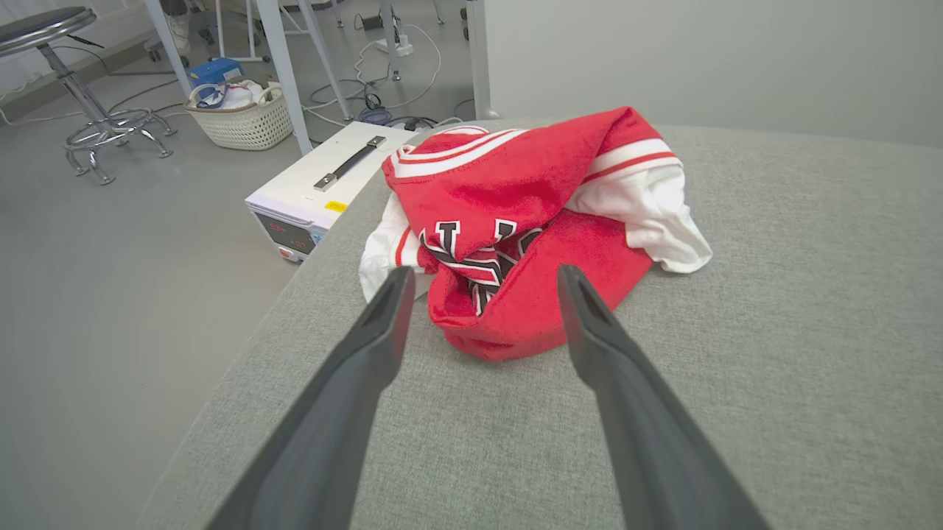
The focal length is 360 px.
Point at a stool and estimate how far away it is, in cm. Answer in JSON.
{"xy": [74, 82], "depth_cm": 103.4}
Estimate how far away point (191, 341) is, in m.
0.715
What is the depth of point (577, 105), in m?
0.617
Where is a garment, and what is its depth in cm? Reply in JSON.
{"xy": [516, 221], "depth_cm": 20.2}
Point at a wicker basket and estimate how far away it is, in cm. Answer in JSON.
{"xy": [239, 113], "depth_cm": 107.3}
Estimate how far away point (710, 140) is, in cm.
33.3
